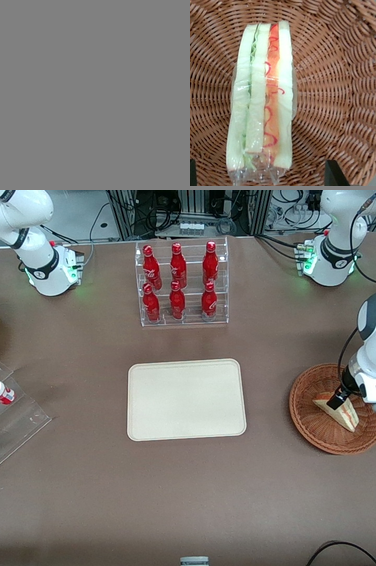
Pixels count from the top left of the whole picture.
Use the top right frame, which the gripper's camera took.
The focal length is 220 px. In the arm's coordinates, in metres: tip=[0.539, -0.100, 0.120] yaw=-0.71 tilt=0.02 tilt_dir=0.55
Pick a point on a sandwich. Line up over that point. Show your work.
Sandwich: at (263, 96)
Where the gripper would land: (262, 163)
Error right in the picture ≈ 0.001 m
Error up in the picture ≈ 0.048 m
Picture right, in the arm's axes = (cos(yaw), sin(yaw)) = (cos(-0.71), sin(-0.71)) = (0.758, -0.652)
Picture up, in the arm's axes = (-sin(yaw), cos(yaw)) = (0.652, 0.758)
Move = error right * picture right + error up * picture up = 0.001 * (0.758, -0.652) + 0.048 * (0.652, 0.758) = (0.032, 0.036) m
New position = tip + move = (0.539, -0.100) + (0.032, 0.036) = (0.571, -0.064) m
Distance to move = sqrt(0.032^2 + 0.036^2) = 0.048 m
Lined up to begin with (within 0.02 m)? 0.048 >= 0.02, so no
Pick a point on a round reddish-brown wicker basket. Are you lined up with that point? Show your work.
Round reddish-brown wicker basket: at (353, 67)
Where the gripper would land: (262, 163)
Error right in the picture ≈ 0.101 m
Error up in the picture ≈ 0.067 m
Picture right, in the arm's axes = (cos(yaw), sin(yaw)) = (cos(-0.71), sin(-0.71)) = (0.758, -0.652)
Picture up, in the arm's axes = (-sin(yaw), cos(yaw)) = (0.652, 0.758)
Move = error right * picture right + error up * picture up = 0.101 * (0.758, -0.652) + 0.067 * (0.652, 0.758) = (0.120, -0.015) m
New position = tip + move = (0.539, -0.100) + (0.120, -0.015) = (0.659, -0.115) m
Distance to move = sqrt(0.120^2 + (-0.015)^2) = 0.121 m
Lined up (within 0.02 m)? 0.121 >= 0.02, so no
